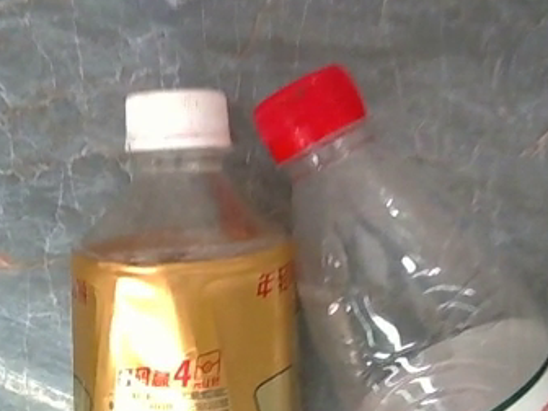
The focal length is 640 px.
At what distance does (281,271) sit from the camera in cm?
18.1

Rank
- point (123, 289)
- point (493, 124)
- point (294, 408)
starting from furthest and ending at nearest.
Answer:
point (493, 124), point (294, 408), point (123, 289)

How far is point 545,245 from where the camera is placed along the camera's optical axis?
219 millimetres

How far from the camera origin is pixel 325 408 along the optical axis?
22.8 centimetres

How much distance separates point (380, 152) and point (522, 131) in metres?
0.064

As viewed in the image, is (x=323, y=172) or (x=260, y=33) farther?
(x=260, y=33)

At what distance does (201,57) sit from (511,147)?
4.41 inches

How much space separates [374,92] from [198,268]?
94 mm

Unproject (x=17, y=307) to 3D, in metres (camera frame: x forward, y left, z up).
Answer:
(0.231, 0.090, -0.036)

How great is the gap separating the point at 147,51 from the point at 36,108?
0.144 ft

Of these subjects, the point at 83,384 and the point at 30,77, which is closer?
the point at 83,384

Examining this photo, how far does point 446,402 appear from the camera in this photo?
0.170m

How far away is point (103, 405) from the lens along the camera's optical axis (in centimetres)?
16.9

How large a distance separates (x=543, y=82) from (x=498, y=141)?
0.026 m

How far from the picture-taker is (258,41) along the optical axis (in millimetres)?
219

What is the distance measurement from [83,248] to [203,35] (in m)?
0.086

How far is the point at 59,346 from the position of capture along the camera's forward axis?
23.1cm

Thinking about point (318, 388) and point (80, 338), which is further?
point (318, 388)

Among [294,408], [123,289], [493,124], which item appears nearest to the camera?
[123,289]

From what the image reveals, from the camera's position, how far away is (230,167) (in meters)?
0.223

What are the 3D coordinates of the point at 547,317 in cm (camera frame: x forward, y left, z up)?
(22.1, -9.6, -3.9)

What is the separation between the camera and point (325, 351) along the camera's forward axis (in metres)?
0.188

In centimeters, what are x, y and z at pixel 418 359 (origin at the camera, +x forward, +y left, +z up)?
(17.5, -4.0, -4.2)
